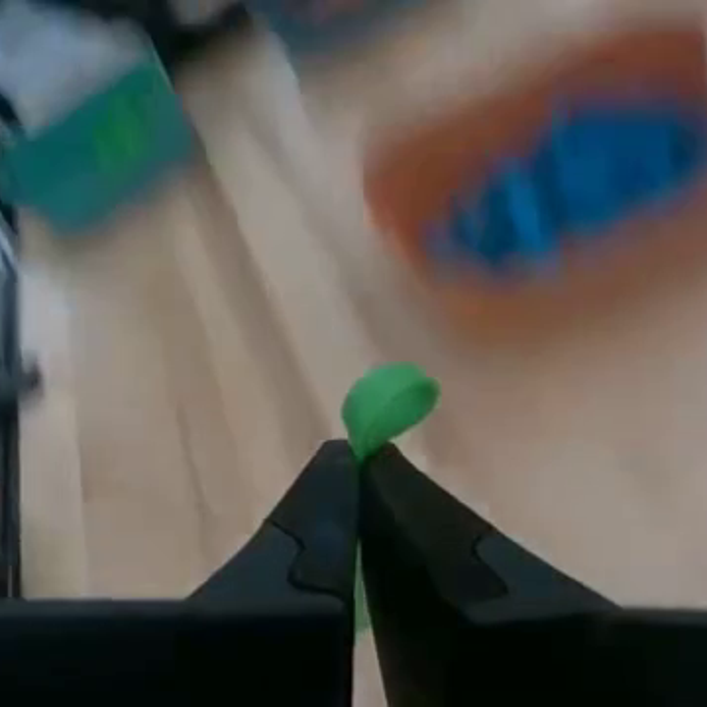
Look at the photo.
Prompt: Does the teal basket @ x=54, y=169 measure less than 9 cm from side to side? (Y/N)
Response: N.

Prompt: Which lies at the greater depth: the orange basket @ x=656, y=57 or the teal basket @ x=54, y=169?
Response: teal basket

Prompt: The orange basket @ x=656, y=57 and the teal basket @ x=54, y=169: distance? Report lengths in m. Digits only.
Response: 0.451

